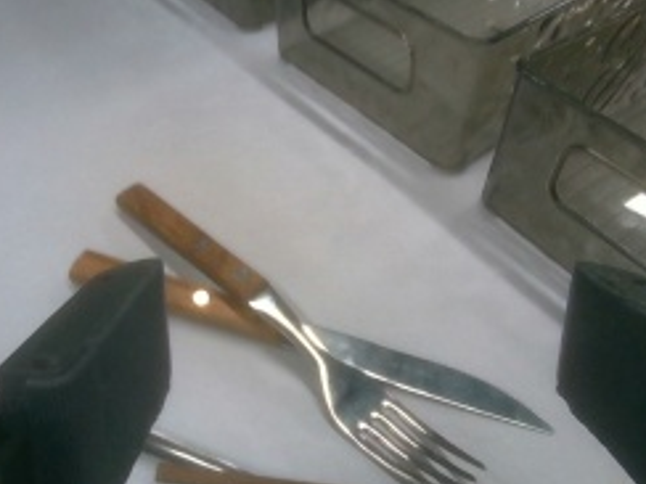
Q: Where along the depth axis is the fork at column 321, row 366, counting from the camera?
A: It's about 22.6 cm away.
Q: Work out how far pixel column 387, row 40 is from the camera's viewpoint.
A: About 29.5 cm.
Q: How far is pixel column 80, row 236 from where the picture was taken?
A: That's 27.1 cm.
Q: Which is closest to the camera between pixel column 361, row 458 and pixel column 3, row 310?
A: Pixel column 361, row 458 is in front.
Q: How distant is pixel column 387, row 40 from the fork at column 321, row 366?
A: I get 17.0 cm.
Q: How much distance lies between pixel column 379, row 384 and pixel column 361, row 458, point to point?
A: 3.0 cm
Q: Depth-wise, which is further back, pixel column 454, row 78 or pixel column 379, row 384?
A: Pixel column 454, row 78 is further away.
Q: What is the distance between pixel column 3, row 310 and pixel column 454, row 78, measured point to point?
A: They're about 22.2 cm apart.
